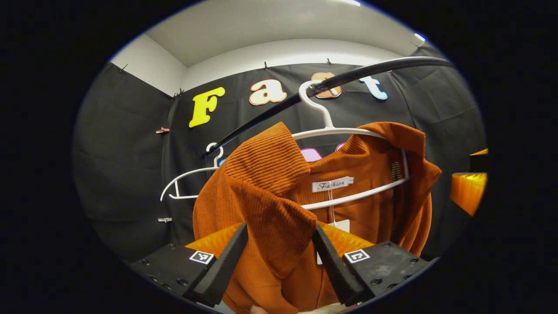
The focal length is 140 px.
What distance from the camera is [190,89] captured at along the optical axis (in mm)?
899

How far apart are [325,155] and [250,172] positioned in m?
0.62

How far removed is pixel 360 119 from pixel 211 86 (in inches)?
43.95

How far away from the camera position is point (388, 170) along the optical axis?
173 mm

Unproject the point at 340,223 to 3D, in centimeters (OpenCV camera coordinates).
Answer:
(8.5, 9.9, 16.0)

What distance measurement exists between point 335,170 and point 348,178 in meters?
0.03

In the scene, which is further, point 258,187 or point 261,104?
point 261,104

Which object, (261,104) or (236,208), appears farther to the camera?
(261,104)

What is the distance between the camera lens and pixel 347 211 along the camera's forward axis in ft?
0.55

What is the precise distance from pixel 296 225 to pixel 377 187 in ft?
0.48

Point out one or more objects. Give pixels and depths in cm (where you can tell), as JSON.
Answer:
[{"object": "white hanger", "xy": [349, 131]}, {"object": "orange ribbed garment", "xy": [270, 196], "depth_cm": 12.3}, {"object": "black rail", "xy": [371, 69], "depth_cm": 11.3}]

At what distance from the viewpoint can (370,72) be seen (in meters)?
0.12

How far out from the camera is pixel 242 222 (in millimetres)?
121

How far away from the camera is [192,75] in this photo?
4.191ft

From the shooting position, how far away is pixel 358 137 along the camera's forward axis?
0.17m

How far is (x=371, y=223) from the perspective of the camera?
164 mm

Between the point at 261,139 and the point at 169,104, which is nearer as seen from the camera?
the point at 261,139

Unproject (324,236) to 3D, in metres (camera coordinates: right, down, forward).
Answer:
(0.037, 0.071, 0.094)
